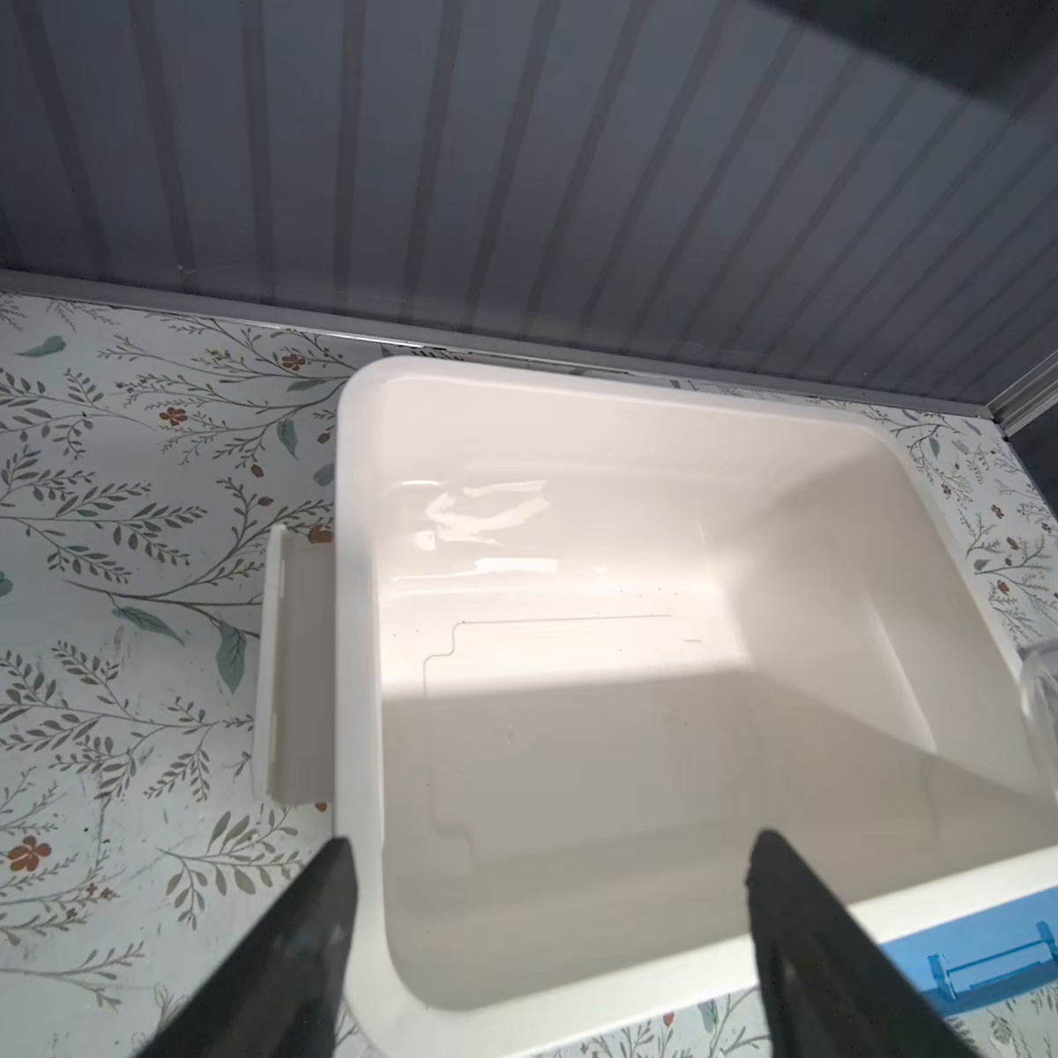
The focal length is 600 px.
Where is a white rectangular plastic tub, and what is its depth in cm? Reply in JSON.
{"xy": [670, 644], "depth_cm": 44.0}
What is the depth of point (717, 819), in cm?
38.6
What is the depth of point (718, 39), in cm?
40.3
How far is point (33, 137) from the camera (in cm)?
37.9
